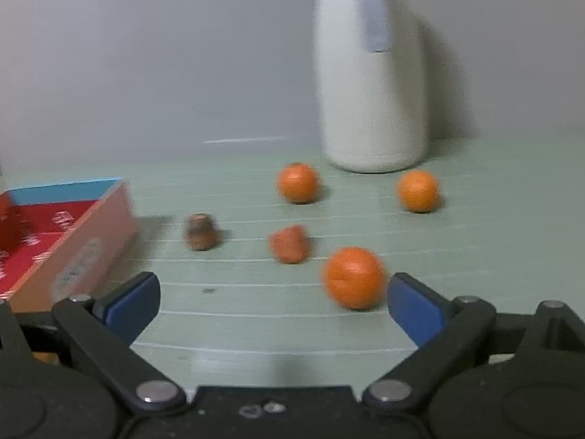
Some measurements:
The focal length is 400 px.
What's the brown fruit at [200, 233]'s width?
The width across the brown fruit at [200, 233] works out to 3.1 cm.
In this picture, how far from the camera is the box at [18, 253]?
From the look of it, the box at [18, 253] is 35.3 cm from the camera.
checking depth order, the tall cream jug at [369, 61] or the brown fruit at [200, 233] nearer the camera?
For the tall cream jug at [369, 61] versus the brown fruit at [200, 233], closer to the camera is the brown fruit.
